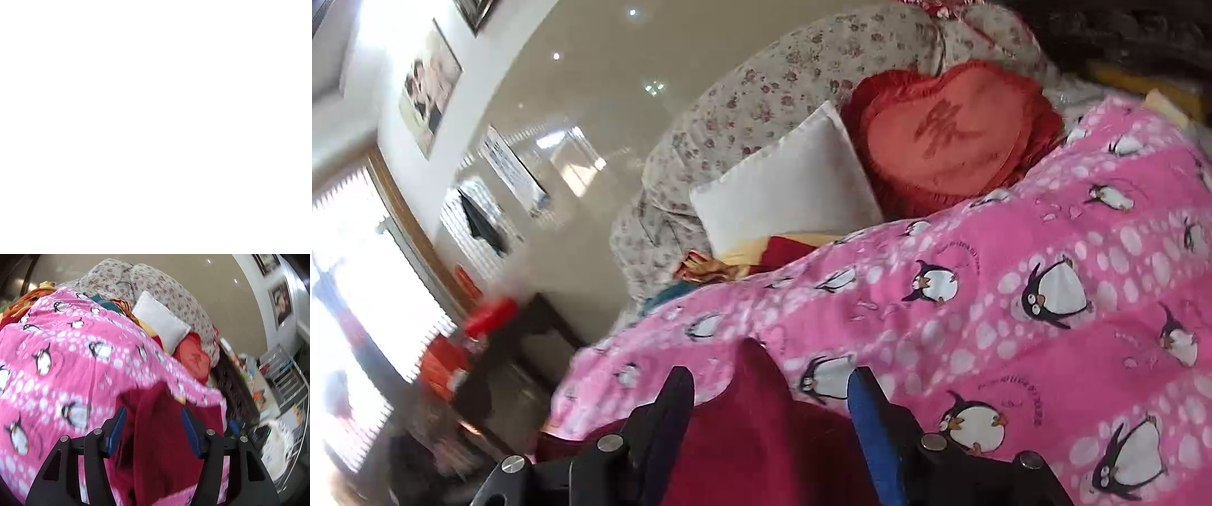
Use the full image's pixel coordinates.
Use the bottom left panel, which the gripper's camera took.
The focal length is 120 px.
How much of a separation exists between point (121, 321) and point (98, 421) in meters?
0.30

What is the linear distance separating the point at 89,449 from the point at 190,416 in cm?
8.3

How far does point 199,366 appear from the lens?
861mm

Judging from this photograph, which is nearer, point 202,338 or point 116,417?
point 116,417

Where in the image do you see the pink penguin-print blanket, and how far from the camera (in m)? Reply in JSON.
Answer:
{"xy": [58, 362], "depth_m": 0.146}

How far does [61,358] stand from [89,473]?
0.606 feet

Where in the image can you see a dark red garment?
[164,428]

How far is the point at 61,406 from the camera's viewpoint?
140 mm

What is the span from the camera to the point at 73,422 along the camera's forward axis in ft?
0.49

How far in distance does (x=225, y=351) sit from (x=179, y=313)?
2.786ft

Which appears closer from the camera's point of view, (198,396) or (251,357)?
(198,396)

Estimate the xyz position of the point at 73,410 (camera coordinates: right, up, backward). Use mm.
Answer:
(-124, -45, -151)

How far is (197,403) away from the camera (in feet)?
1.43

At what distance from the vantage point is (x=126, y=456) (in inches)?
5.83

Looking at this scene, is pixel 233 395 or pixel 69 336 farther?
pixel 233 395

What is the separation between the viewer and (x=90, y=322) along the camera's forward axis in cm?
23.5

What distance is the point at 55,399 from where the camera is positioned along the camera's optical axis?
5.34 inches

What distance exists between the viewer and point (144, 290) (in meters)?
0.58

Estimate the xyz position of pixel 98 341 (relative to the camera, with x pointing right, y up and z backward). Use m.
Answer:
(-0.115, 0.082, -0.219)

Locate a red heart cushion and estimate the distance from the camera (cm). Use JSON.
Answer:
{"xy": [194, 359], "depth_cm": 84.5}

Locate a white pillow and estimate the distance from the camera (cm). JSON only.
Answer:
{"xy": [163, 321], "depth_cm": 64.5}

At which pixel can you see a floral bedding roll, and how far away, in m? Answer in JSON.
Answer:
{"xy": [155, 287], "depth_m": 0.592}
